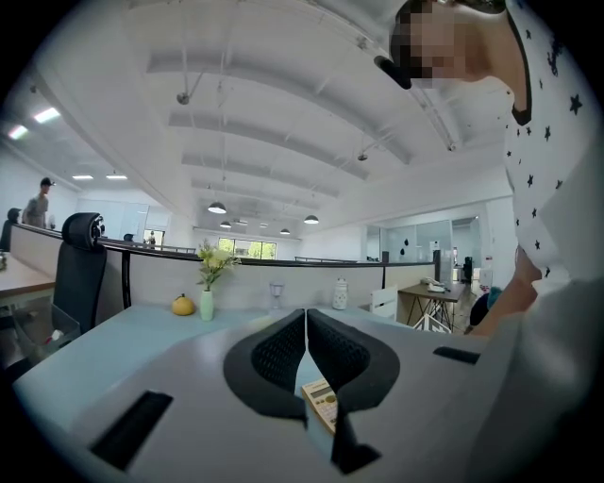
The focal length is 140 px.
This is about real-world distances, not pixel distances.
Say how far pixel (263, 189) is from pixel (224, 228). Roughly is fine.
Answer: 2.3 m.
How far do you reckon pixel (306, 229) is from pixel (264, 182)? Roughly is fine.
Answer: 2.7 m.
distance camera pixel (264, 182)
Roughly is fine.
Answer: 4.7 m.
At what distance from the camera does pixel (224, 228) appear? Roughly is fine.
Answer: 5.5 m.
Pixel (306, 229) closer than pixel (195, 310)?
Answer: No.
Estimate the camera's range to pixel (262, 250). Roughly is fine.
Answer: 5.4 m.
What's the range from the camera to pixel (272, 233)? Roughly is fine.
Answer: 5.9 m.
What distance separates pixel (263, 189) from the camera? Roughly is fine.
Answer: 5.1 m.
